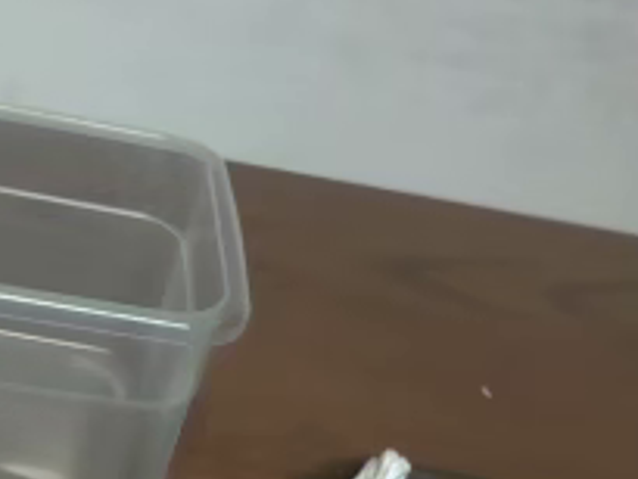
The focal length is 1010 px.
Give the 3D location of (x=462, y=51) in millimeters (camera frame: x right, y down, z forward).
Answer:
(78, -108, 621)

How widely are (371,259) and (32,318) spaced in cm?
32.0

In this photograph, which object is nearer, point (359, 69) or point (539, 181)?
point (359, 69)

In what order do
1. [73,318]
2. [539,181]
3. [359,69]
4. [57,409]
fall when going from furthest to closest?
1. [539,181]
2. [359,69]
3. [57,409]
4. [73,318]

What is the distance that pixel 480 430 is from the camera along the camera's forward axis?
0.45 metres

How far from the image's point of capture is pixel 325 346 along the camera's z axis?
0.47 metres

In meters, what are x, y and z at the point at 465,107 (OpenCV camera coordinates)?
(0.082, -0.078, 0.638)

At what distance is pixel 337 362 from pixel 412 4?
238mm

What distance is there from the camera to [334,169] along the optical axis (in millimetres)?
642

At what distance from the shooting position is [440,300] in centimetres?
54.5

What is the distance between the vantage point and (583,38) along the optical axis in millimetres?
631

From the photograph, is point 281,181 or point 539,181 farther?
point 539,181

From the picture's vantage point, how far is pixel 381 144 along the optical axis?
63.9 cm

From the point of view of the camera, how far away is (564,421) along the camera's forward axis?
47.5 centimetres

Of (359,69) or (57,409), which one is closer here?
(57,409)

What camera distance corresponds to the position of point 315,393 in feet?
1.43

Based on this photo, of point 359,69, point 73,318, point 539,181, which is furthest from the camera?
point 539,181

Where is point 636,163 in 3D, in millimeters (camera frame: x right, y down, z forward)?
(187, -45, 674)

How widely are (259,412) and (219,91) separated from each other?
25.2 cm

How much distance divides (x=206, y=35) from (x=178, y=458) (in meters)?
0.29

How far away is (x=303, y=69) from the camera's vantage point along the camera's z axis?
24.00 inches

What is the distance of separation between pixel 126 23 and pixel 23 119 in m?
0.23

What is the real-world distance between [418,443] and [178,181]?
149 mm
